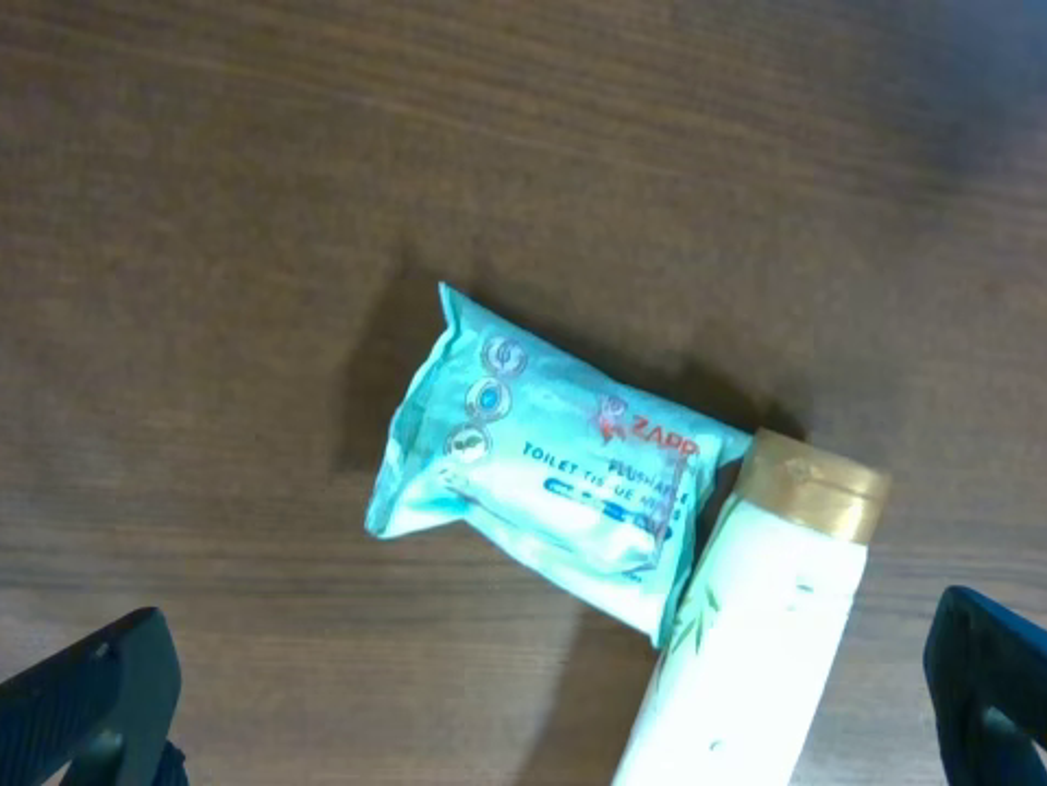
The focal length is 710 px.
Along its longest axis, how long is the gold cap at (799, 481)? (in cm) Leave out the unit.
4.9
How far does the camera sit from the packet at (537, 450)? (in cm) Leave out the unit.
22.1
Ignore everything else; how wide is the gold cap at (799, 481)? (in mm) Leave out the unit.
25
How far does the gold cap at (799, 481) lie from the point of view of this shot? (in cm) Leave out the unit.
23.3
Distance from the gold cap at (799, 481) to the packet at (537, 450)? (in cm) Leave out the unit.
8.8
